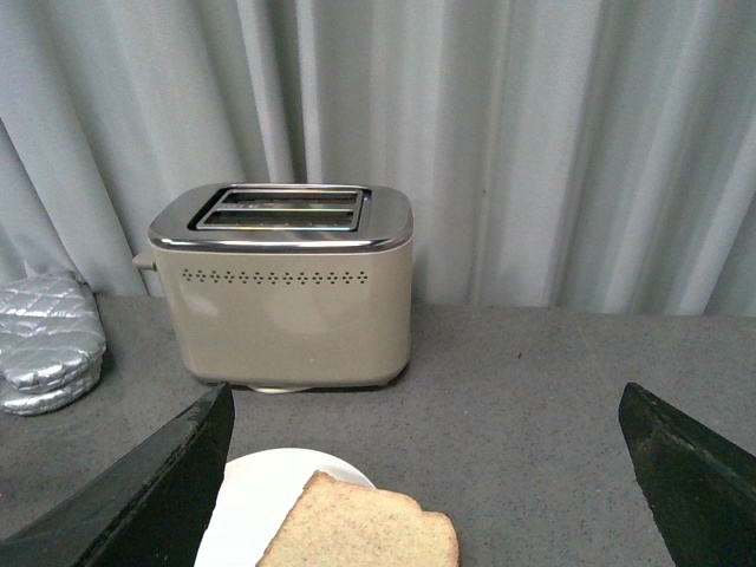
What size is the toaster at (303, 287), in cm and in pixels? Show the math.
Real span ≈ 23.5 cm
Opposite edges: (164, 286), (410, 289)
Span in the image = √((410 - 164)² + (289 - 286)²) = 246 px
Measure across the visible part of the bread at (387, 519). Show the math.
Real span ≈ 12.6 cm
Opposite edges: (285, 519), (449, 519)
Span in the image = 449 - 285 = 164 px
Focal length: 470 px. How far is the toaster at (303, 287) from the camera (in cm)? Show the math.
Depth = focal length · real span / span in the image = 470 · 23.5 / 246 = 44.9 cm
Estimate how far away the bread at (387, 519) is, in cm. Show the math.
Depth = focal length · real span / span in the image = 470 · 12.6 / 164 = 36.1 cm
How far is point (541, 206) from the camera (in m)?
0.58
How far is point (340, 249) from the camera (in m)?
0.41
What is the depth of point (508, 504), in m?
0.39
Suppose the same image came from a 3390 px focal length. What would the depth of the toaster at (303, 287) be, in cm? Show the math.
Depth = focal length · real span / span in the image = 3390 · 23.5 / 246 = 323.8 cm
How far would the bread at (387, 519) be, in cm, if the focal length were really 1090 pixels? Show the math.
Depth = focal length · real span / span in the image = 1090 · 12.6 / 164 = 83.7 cm
